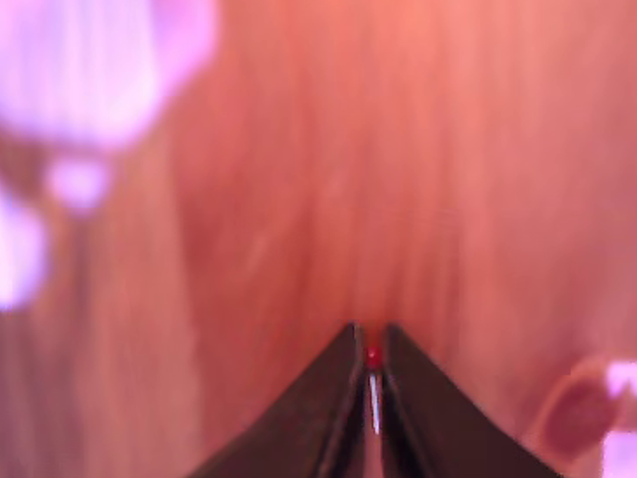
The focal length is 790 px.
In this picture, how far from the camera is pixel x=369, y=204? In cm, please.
Maybe 13.0 centimetres.

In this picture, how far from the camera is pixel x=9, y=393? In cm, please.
Maybe 14.0 centimetres.

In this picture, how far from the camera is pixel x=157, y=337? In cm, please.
Maybe 13.7 centimetres.

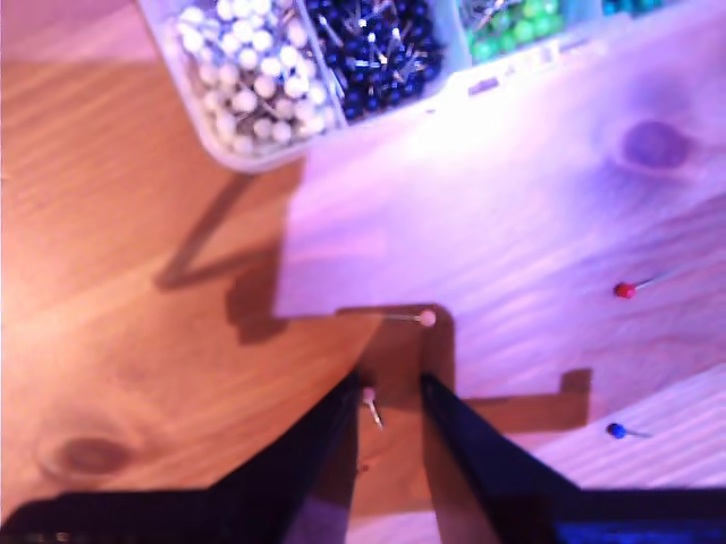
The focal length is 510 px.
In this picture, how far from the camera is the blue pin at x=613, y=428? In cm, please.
Maybe 14.3 centimetres.

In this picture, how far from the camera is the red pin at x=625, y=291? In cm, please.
Maybe 13.0 centimetres.

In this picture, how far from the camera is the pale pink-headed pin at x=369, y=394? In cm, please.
Maybe 13.4 centimetres.

